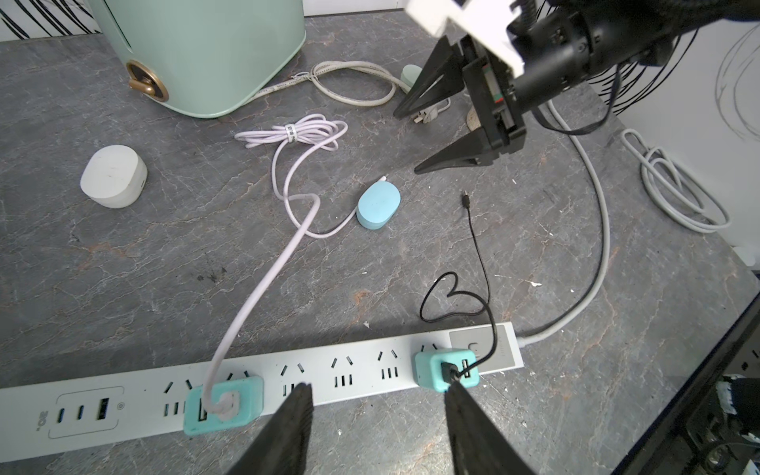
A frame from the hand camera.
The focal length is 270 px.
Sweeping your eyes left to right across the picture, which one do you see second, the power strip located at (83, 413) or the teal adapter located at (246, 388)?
the teal adapter
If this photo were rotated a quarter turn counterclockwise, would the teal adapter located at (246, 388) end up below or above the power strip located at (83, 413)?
above
